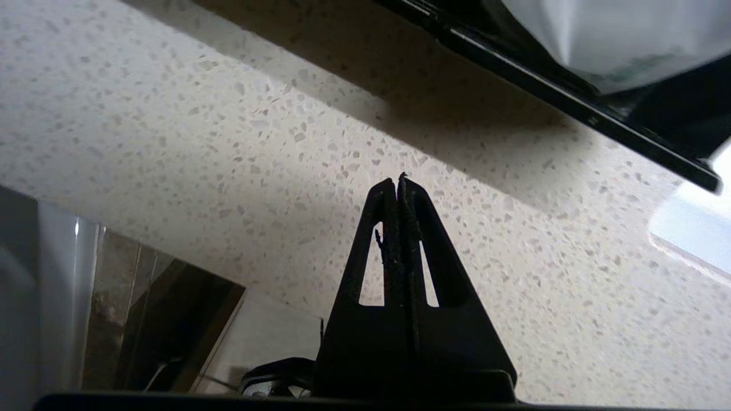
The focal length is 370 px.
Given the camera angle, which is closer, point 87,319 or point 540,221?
point 540,221

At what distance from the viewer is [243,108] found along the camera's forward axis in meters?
0.160

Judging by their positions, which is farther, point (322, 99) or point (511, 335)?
point (511, 335)

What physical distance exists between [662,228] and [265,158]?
0.189m

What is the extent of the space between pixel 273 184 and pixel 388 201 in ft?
0.256

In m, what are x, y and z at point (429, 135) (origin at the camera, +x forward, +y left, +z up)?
(0.159, -0.028, 0.032)

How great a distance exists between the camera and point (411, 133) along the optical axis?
0.159m

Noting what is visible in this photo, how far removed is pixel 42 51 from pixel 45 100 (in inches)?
0.86

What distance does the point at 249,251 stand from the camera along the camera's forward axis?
198mm

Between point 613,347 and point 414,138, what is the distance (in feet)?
0.562

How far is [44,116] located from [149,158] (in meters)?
0.050

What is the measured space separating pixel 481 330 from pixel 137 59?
0.545 ft

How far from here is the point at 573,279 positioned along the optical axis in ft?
0.621

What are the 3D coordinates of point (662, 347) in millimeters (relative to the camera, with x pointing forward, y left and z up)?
(208, -170, -79)

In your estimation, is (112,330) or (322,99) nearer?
(322,99)

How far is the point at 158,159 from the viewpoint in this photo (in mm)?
176

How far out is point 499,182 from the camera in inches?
6.60

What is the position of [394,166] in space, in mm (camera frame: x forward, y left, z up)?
(167, -14, 19)

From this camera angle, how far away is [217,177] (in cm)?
17.7

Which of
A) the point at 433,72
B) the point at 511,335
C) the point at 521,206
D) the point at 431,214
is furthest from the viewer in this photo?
the point at 511,335

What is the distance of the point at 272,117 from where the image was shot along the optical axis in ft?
0.527

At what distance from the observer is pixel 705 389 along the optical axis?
22.2cm

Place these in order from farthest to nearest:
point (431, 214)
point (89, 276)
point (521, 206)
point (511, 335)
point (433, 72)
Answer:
point (89, 276) > point (511, 335) > point (521, 206) > point (433, 72) > point (431, 214)
